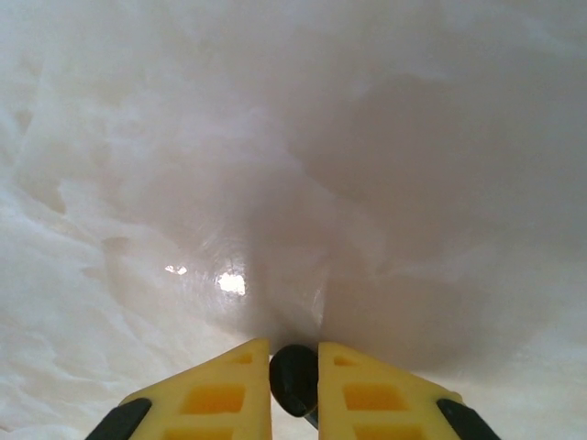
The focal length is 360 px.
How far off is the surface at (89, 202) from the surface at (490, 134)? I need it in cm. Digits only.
9.0
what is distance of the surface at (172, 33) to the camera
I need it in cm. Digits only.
6.9
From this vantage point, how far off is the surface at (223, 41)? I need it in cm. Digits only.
6.8
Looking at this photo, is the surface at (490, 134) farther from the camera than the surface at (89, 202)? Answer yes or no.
No.
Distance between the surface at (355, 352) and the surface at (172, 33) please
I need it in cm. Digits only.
7.7
